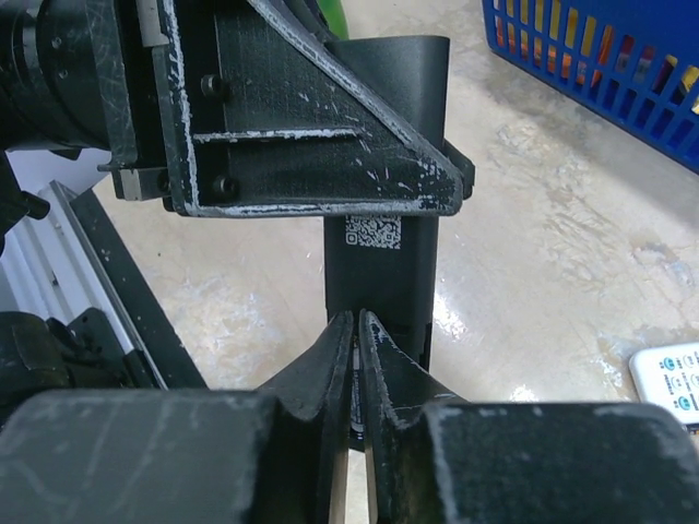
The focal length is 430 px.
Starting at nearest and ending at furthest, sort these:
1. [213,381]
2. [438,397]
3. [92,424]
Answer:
[92,424] → [438,397] → [213,381]

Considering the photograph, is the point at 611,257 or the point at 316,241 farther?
the point at 316,241

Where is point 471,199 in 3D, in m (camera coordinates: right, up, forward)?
(0.100, 0.061, 0.379)

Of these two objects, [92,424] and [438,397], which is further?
[438,397]

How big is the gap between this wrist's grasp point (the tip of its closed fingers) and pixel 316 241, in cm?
25.8

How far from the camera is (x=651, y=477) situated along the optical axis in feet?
0.10

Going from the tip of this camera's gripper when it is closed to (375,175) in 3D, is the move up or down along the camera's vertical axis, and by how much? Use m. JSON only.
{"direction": "up", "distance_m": 0.045}

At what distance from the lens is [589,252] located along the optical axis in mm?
338

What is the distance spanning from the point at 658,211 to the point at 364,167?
0.32 meters

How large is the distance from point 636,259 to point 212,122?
1.072 feet

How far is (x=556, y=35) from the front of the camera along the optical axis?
0.34m

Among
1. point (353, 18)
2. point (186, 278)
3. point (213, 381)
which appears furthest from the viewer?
point (353, 18)

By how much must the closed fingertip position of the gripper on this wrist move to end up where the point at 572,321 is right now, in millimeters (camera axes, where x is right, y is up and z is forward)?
(163, -22, 173)

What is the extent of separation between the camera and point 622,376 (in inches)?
11.86

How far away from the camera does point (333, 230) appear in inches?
5.70

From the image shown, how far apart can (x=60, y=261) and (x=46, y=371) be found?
0.778ft

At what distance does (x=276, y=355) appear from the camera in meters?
0.37

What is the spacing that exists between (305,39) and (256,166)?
4.0 centimetres

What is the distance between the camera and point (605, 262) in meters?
0.33

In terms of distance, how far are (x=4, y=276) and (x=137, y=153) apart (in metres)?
0.49

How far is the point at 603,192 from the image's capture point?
352mm

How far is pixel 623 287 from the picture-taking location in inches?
12.69

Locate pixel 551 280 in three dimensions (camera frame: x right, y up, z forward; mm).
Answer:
(152, -9, 337)

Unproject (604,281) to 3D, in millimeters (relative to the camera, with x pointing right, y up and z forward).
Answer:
(189, -10, 327)

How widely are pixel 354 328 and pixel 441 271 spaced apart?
226 millimetres

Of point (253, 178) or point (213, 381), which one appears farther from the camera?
point (213, 381)

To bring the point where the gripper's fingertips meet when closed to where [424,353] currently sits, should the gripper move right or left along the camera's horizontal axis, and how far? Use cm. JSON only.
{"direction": "right", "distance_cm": 2.5}
